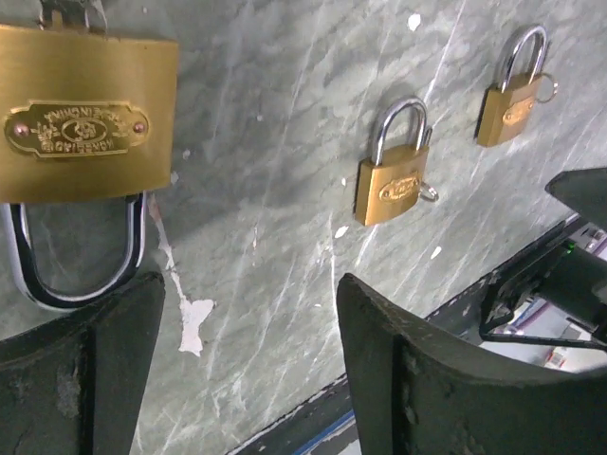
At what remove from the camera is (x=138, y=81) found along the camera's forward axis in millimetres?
96

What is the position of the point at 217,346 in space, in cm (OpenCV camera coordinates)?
(-4.0, 5.6, 18.9)

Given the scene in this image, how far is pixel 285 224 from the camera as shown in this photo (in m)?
0.18

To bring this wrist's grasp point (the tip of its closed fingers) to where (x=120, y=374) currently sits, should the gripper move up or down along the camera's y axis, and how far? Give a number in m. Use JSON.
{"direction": "down", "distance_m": 0.021}

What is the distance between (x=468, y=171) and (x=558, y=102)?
8.8cm

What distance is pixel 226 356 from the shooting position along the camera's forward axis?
0.649 ft

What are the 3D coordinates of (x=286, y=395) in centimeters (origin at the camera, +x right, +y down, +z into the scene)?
(-1.1, 10.6, 25.8)

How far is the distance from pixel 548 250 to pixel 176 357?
383mm

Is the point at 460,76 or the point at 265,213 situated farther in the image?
the point at 460,76

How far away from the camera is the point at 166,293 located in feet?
0.50

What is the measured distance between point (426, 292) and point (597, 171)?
131mm

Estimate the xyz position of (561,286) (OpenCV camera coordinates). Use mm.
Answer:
(248, 58, 419)

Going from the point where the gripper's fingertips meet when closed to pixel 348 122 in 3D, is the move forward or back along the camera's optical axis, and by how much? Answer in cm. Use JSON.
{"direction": "forward", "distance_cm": 2.2}

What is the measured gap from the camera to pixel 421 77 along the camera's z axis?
0.18 meters

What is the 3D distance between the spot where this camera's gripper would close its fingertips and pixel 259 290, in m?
0.04

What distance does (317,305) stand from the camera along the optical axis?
0.737 feet

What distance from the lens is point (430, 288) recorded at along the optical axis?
1.013ft

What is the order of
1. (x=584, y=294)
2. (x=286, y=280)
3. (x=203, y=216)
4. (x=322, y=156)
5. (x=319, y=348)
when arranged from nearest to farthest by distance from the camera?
1. (x=203, y=216)
2. (x=322, y=156)
3. (x=286, y=280)
4. (x=319, y=348)
5. (x=584, y=294)

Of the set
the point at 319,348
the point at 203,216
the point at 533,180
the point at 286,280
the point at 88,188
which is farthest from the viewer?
the point at 533,180

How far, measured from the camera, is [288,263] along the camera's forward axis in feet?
0.63

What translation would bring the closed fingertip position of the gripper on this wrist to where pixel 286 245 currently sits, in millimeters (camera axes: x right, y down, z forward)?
(13, -11, 36)

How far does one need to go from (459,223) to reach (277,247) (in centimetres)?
15.5

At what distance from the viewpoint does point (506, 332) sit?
45.8cm

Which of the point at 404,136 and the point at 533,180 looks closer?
the point at 404,136

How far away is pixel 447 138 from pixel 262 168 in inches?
4.55

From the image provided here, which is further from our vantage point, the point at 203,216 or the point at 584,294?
the point at 584,294

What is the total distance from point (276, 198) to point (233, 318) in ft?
0.20
